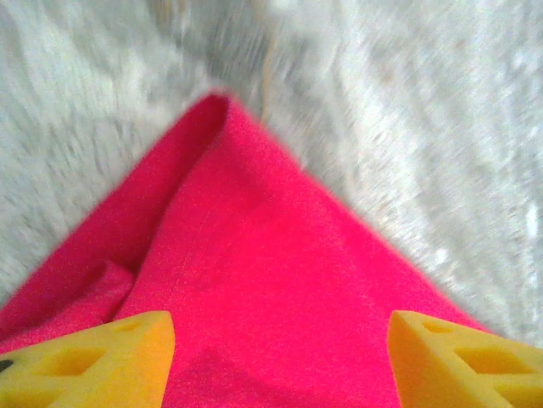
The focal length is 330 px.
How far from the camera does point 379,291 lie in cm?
18.9

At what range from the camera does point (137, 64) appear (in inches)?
4.56

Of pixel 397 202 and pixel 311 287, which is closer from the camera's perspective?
pixel 311 287

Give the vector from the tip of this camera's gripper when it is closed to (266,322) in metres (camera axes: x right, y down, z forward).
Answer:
(-0.006, 0.022, 0.067)

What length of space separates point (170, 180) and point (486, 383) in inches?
4.36

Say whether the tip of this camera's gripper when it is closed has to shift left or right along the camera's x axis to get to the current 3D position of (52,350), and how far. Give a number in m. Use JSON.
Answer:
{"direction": "left", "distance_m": 0.048}

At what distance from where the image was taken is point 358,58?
161mm

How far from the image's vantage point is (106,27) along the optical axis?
0.110 meters

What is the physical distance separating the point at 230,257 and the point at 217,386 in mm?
62

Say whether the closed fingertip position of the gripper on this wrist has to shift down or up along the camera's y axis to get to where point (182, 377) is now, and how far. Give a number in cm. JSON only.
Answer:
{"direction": "down", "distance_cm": 4.1}

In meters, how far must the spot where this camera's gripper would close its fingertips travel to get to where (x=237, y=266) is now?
0.058

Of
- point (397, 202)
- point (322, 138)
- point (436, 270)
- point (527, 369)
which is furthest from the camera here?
point (436, 270)

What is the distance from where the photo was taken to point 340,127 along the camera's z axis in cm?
16.2

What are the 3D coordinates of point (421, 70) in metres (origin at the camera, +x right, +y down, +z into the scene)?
(0.080, -0.074, 0.182)

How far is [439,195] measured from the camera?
0.205m

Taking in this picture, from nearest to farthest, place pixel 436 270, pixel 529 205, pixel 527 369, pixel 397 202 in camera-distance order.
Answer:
1. pixel 527 369
2. pixel 397 202
3. pixel 436 270
4. pixel 529 205

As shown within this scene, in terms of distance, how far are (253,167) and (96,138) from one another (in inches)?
2.32

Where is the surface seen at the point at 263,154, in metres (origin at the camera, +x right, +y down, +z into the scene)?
(-0.005, -0.021, 0.141)

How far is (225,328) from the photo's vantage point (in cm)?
15.0

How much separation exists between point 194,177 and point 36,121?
54 mm

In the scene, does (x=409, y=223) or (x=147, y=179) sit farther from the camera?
(x=409, y=223)

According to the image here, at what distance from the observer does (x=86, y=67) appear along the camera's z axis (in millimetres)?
109

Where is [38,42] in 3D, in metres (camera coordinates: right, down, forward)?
(-0.074, -0.050, 0.102)

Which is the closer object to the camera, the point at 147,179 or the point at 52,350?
the point at 52,350

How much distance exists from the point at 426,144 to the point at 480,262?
0.352 feet

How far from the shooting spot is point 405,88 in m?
0.178
